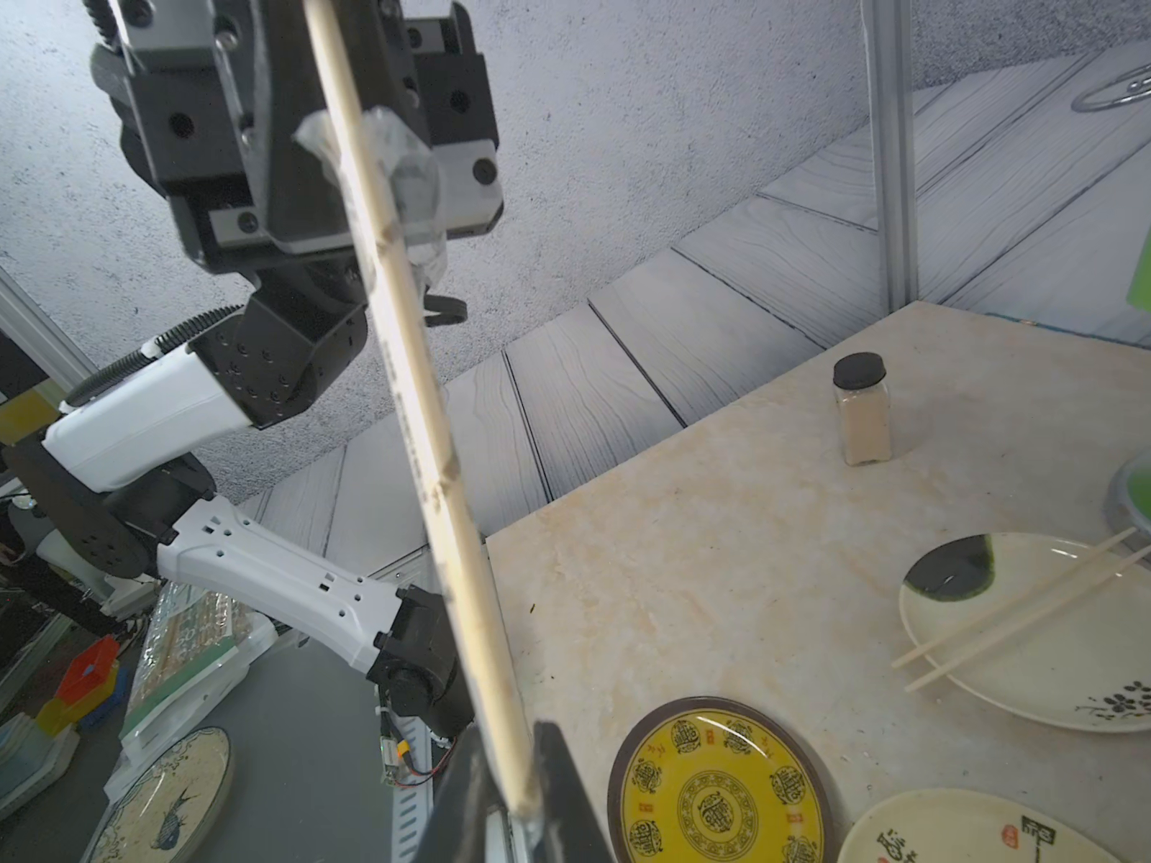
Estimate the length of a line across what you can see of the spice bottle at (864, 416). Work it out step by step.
Real size ≈ 10.8 cm
Endpoints: (856, 353), (870, 462)
Apparent size = √((870 − 856)² + (462 − 353)²) = 110 px
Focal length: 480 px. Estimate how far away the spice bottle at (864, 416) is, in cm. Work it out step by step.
Depth = focal length × real size / apparent size = 480 × 10.8 / 110 = 47.1 cm
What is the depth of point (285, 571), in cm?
39.9
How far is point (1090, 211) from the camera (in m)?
0.487
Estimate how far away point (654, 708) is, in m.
0.426
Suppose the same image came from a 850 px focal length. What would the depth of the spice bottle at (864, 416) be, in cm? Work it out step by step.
Depth = focal length × real size / apparent size = 850 × 10.8 / 110 = 83.5 cm
